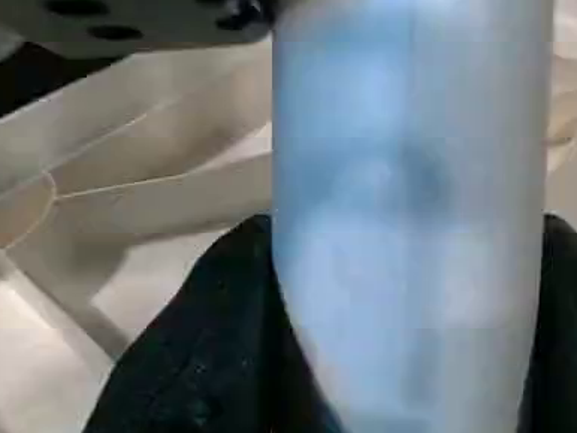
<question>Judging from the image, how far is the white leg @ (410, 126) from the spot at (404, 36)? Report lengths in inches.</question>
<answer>0.4 inches</answer>
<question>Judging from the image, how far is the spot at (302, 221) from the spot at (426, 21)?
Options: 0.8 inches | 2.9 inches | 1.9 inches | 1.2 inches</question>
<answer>1.2 inches</answer>
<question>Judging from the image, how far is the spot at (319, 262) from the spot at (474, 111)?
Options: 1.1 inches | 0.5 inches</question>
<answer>1.1 inches</answer>
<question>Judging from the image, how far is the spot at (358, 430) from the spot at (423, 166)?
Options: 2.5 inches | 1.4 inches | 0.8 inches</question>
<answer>1.4 inches</answer>
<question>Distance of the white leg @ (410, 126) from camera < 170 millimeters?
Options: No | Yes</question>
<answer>Yes</answer>
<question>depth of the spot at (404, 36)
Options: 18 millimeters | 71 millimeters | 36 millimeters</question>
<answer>71 millimeters</answer>
